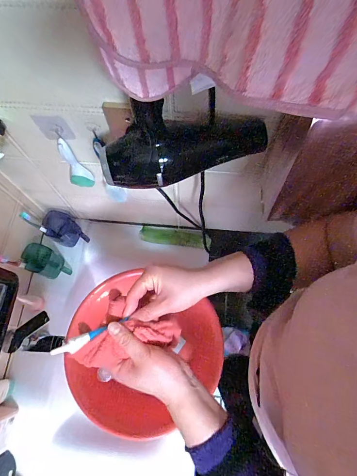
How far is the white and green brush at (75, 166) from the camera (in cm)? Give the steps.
Opposite edges: (56, 140), (93, 185)
Physical span parallel to the image plane ≈ 12.0 cm
Span in the image = √((93 − 56)² + (185 − 140)²) = 58 px
Focal length ≈ 290 px
Depth = focal length × physical span / span in the image = 290 × 12.0 / 58 = 60.0 cm
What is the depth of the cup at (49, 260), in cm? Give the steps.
Opposite edges: (21, 253), (72, 272)
Physical span parallel to the image plane ≈ 14.7 cm
Span in the image = √((72 − 21)² + (272 − 253)²) = 54 px
Depth = focal length × physical span / span in the image = 290 × 14.7 / 54 = 78.9 cm
